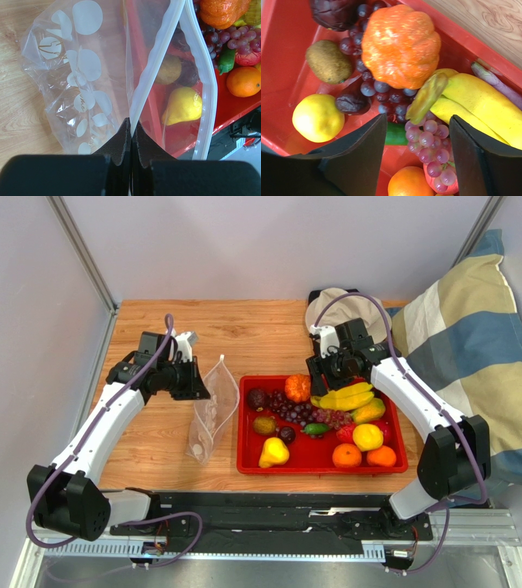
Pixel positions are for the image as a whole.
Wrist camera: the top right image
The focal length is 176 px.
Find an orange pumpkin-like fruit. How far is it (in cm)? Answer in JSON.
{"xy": [401, 45], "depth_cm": 14.9}
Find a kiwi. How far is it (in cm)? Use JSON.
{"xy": [327, 61], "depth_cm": 24.2}
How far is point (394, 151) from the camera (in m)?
0.318
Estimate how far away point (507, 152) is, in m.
0.068
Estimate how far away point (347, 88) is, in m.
0.260
